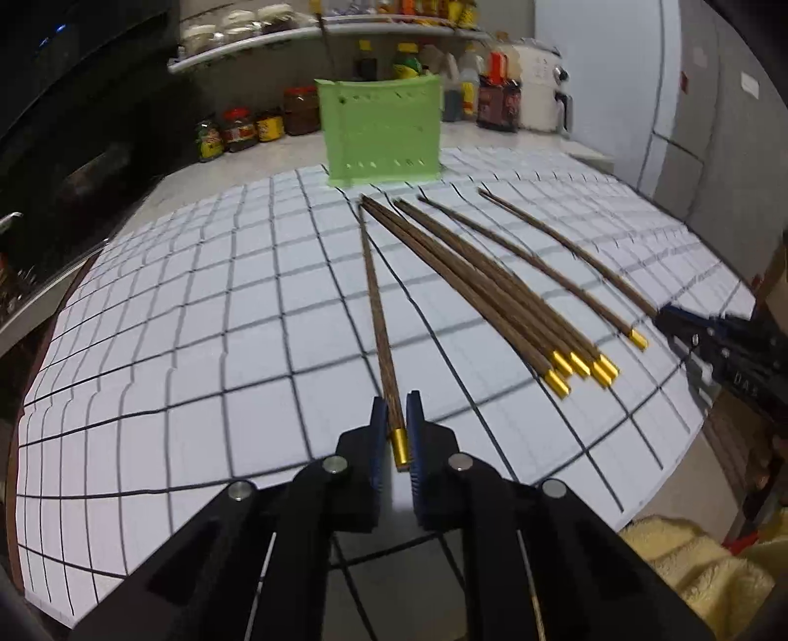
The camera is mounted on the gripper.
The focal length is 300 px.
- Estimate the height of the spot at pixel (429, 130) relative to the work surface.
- Its height is 0.062 meters.
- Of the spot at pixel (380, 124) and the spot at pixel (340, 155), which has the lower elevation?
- It's the spot at pixel (340, 155).
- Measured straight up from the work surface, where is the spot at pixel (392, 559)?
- It's 0.000 meters up.
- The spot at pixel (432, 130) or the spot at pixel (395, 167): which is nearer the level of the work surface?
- It's the spot at pixel (395, 167).
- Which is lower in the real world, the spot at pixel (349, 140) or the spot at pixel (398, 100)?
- The spot at pixel (349, 140) is lower.
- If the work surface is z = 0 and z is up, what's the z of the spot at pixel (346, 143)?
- It's 0.053 meters up.
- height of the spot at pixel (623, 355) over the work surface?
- It's 0.000 meters up.
